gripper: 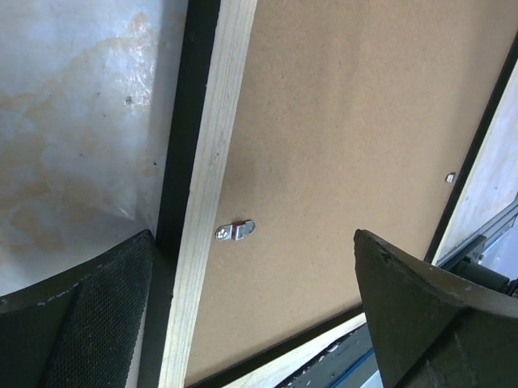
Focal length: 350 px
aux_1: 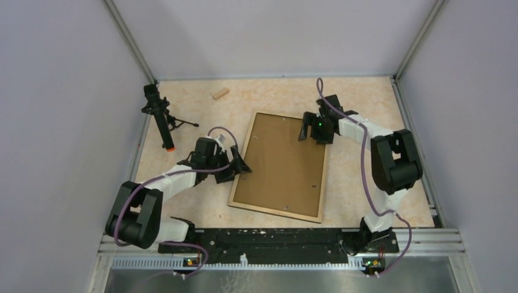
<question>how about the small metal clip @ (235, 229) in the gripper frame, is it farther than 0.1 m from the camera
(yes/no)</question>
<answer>yes</answer>
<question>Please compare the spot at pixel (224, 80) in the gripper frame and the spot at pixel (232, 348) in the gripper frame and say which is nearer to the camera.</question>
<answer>the spot at pixel (224, 80) in the gripper frame</answer>
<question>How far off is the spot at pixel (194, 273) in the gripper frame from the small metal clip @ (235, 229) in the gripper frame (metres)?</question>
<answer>0.03 m</answer>
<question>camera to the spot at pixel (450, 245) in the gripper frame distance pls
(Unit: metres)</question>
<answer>0.48 m</answer>
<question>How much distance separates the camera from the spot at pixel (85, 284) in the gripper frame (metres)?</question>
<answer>0.09 m</answer>
